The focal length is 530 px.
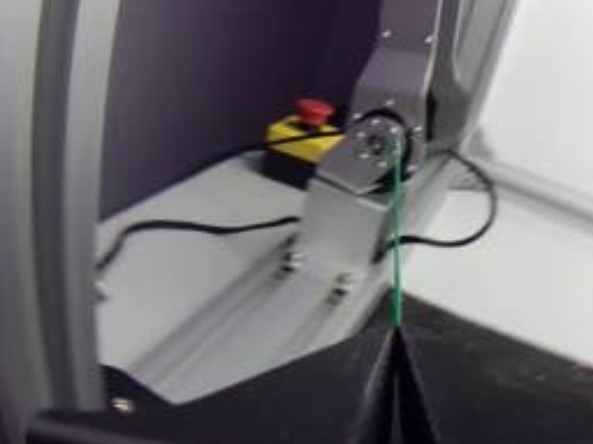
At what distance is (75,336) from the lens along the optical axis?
0.113 meters

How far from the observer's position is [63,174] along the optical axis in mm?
92

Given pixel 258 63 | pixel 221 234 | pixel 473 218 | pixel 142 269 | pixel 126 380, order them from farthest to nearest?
pixel 258 63
pixel 473 218
pixel 221 234
pixel 142 269
pixel 126 380

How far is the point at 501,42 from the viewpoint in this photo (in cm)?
64.3

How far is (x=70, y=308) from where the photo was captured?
0.356 ft

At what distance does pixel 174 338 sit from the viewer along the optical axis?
0.286 m

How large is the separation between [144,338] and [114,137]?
1425 mm

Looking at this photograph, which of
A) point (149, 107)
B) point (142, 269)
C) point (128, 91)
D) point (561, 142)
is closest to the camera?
point (142, 269)

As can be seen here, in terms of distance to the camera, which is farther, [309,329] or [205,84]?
[205,84]

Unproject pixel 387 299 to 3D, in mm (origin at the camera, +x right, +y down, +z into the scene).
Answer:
(69, 60, 395)

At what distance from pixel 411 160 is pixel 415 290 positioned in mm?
148

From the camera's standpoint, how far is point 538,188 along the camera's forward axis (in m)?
0.666

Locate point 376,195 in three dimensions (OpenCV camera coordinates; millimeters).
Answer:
(54, -18, 354)

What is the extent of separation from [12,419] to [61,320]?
37mm

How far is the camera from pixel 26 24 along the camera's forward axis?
2.84 inches

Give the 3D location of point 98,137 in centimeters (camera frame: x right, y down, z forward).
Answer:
(-4.0, -1.6, 9.8)

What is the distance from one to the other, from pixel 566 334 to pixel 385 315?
178 millimetres

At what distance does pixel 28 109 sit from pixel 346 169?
280 mm

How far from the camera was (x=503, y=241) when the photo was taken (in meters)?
0.565

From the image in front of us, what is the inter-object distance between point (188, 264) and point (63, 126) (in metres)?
0.329

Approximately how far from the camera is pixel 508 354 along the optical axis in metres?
0.357

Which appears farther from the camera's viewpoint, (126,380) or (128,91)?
(128,91)
